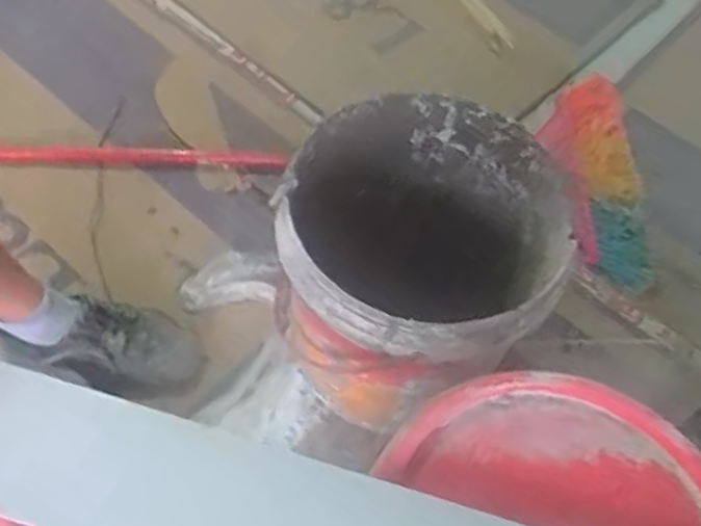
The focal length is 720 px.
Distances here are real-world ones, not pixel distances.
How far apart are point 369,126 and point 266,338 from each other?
331 millimetres

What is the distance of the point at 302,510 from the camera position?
0.533 m

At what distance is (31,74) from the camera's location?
129.3 cm

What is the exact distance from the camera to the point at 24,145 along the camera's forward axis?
3.969 ft

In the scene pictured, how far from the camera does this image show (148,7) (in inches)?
54.92

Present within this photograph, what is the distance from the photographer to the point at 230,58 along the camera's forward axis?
1.324 meters

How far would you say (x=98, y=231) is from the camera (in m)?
1.112

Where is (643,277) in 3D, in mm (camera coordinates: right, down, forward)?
(432, 21, 1062)

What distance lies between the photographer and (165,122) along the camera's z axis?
1.244m

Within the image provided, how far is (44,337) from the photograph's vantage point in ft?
3.017

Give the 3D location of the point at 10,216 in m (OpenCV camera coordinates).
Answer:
(-0.523, -0.071, 1.109)

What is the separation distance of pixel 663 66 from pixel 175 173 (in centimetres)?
95.2

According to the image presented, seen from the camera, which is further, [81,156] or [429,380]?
[81,156]

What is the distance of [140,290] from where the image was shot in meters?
1.062

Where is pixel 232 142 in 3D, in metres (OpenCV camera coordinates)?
(-0.197, -0.200, 1.199)

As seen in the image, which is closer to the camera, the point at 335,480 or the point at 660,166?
the point at 335,480

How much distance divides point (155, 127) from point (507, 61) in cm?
64.7

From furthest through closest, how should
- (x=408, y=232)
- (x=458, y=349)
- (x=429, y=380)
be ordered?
1. (x=408, y=232)
2. (x=429, y=380)
3. (x=458, y=349)

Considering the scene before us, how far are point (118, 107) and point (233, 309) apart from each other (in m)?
0.476

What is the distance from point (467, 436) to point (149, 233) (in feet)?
2.229

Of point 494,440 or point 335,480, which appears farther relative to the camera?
point 494,440

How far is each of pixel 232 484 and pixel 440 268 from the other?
0.535m

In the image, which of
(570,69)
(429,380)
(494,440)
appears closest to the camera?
(494,440)
